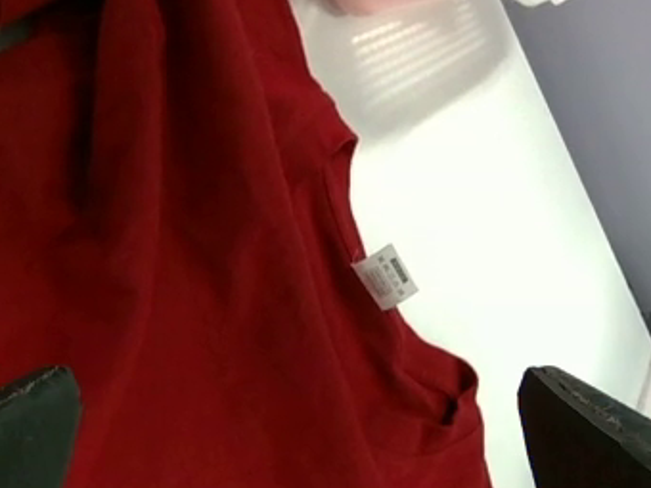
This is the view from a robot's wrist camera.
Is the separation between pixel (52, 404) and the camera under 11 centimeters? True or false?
false
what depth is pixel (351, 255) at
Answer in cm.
around 34.5 centimeters
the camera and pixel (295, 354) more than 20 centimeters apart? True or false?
true
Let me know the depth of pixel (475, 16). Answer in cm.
around 54.7 centimeters
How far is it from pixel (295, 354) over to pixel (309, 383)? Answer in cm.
around 1.2 centimeters
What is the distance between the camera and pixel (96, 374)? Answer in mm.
around 218 millimeters
